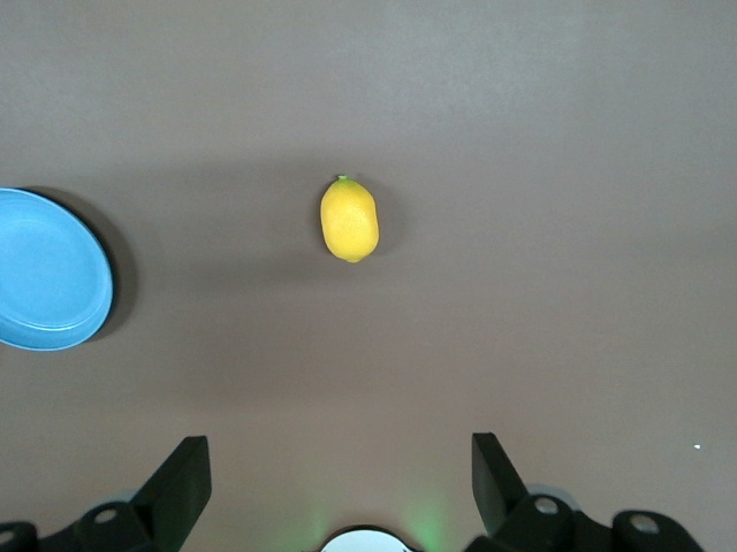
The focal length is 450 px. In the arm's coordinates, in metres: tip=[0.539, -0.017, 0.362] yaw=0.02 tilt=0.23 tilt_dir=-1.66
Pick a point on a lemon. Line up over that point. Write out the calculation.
Lemon: pixel (349, 219)
Where the gripper would land: (364, 232)
Gap right in the picture: about -0.015 m
Gap up in the picture: about 0.014 m
Picture right, in the arm's axes = (cos(yaw), sin(yaw)) = (cos(0.02), sin(0.02)) = (1.000, 0.020)
Picture up, in the arm's axes = (-sin(yaw), cos(yaw)) = (-0.020, 1.000)
Move = gap right * picture right + gap up * picture up = -0.015 * (1.000, 0.020) + 0.014 * (-0.020, 1.000) = (-0.015, 0.014) m
Target = tip + move = (0.539, -0.017) + (-0.015, 0.014) = (0.524, -0.003) m
Distance to move = sqrt((-0.015)^2 + 0.014^2) = 0.021 m
Lined up already (within 0.02 m)? 0.021 >= 0.02, so no
